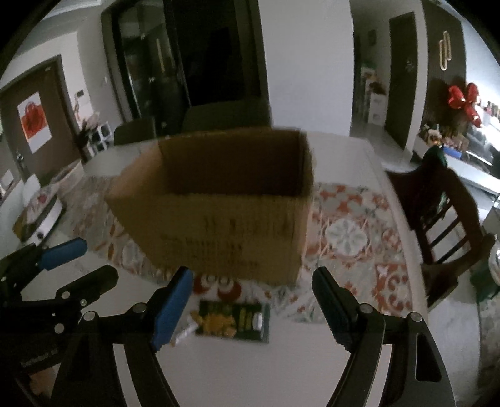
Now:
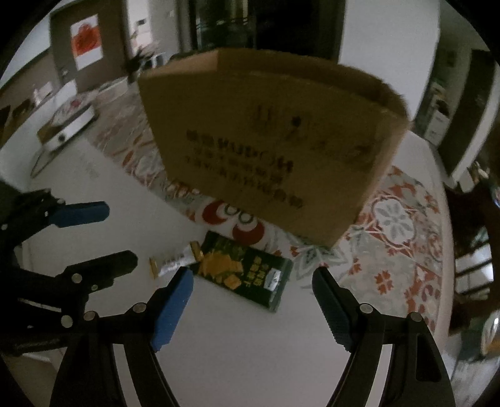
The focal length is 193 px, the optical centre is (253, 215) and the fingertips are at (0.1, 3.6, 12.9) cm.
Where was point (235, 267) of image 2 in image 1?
[228, 321]
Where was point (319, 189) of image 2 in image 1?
[266, 254]
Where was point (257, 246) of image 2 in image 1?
[239, 300]
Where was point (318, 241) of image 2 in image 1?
[284, 281]
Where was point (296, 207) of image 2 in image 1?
[256, 268]
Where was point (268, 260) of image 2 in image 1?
[250, 309]
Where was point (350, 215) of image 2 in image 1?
[296, 262]
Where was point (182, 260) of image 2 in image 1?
[189, 327]
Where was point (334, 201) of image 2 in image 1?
[279, 258]
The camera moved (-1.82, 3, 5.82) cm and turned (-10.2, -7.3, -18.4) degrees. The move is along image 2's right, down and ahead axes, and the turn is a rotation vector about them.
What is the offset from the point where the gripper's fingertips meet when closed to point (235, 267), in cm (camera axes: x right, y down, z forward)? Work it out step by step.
Match in image 1: (228, 321)
Lens distortion: too large to triangulate
Depth by eye ~ 16.8 cm
Right of the camera = (x - centre x) * depth / focal length = (235 - 253) * 16.8 / 193 = -1.6 cm
Down from the camera = (y - centre y) * depth / focal length = (267 - 215) * 16.8 / 193 = 4.5 cm
Offset = (right, down, depth) - fingertips = (-1.6, 4.5, 16.8) - (0.1, 3.6, 12.9) = (-1.7, 0.9, 3.9) cm
Between the fingers? no
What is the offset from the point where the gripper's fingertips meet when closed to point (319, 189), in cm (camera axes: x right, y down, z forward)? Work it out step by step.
Match in image 1: (266, 254)
Lens distortion: small
Without the rotation = (266, 254) rotated by (10.2, 7.3, 18.4) degrees = (283, 226)
Parallax in y = 226 - 189 = 37 px
Pixels from centre = 226 - 215 = 11 px
Depth = (focal length * move down - pixels from centre * move ahead) / parallax = (193 * 3 - 11 * 5.82) / 37 = (579 - 64.02) / 37 = 514.98 / 37 = 13.9 cm
Right of the camera ~ 5.0 cm
Down from the camera ~ -2.0 cm
Offset = (right, down, depth) - fingertips = (5.0, -2.0, 13.9) - (0.1, 3.6, 12.9) = (4.9, -5.6, 1.0) cm
Between the fingers? no
